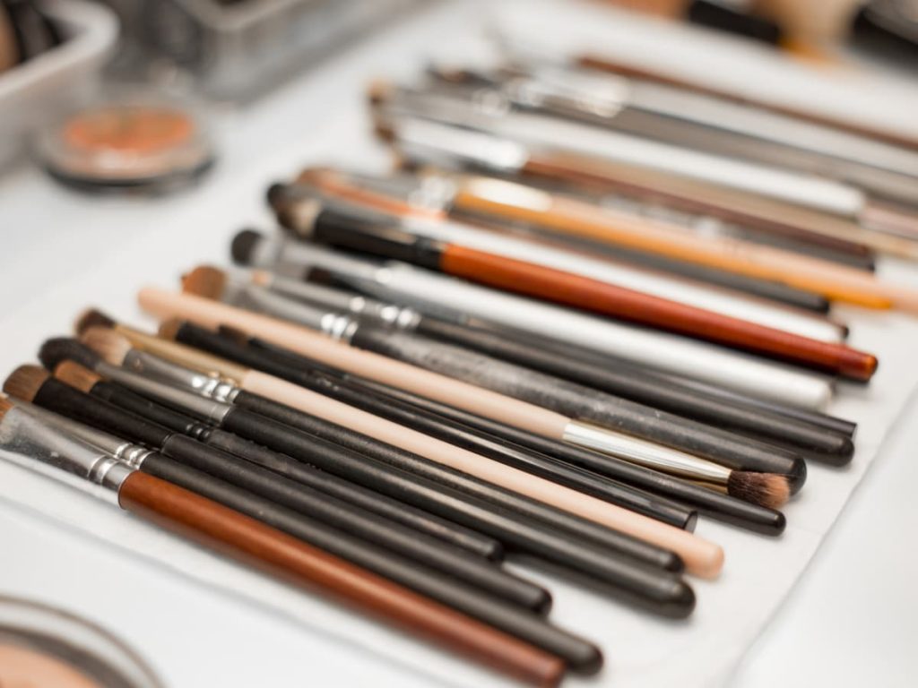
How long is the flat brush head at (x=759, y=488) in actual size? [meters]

approx. 0.015 m

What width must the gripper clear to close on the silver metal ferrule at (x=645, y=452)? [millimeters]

approx. 6 mm

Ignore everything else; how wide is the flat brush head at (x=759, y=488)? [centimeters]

approx. 0.7 cm

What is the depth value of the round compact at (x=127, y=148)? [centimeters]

approx. 53.3 cm

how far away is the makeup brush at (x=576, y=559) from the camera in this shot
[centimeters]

approx. 36.2 cm

